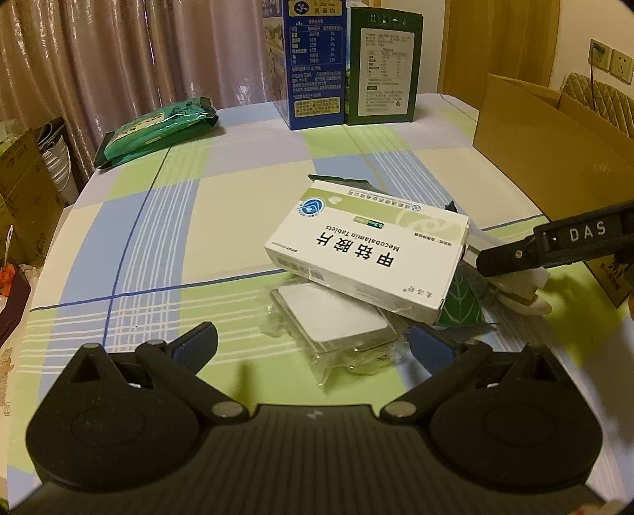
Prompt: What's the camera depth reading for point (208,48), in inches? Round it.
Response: 40 inches

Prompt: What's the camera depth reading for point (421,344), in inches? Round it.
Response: 5 inches

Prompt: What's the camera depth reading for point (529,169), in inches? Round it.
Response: 12 inches

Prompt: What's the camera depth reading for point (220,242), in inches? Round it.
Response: 11 inches

